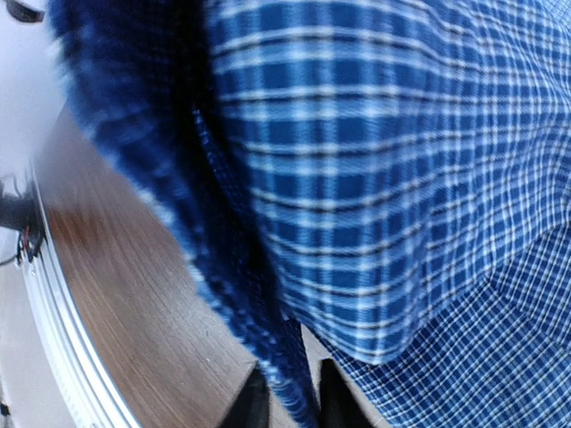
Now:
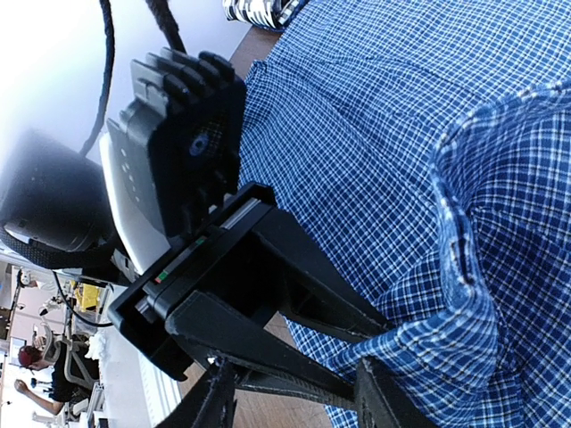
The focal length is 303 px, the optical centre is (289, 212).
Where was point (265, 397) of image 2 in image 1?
[145, 227]
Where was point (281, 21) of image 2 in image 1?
out of view
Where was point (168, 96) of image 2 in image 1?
out of view
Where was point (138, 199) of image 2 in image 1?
out of view
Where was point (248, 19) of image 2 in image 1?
out of view
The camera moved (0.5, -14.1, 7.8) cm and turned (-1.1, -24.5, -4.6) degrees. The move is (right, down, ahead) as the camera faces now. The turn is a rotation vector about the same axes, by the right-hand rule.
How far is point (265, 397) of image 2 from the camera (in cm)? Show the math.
Same point in image 1: (145, 227)
Lens distortion: too large to triangulate
Estimated depth ≈ 20.5 cm
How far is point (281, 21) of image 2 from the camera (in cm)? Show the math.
Same point in image 1: out of view, so can't triangulate
Estimated depth ≈ 31.2 cm
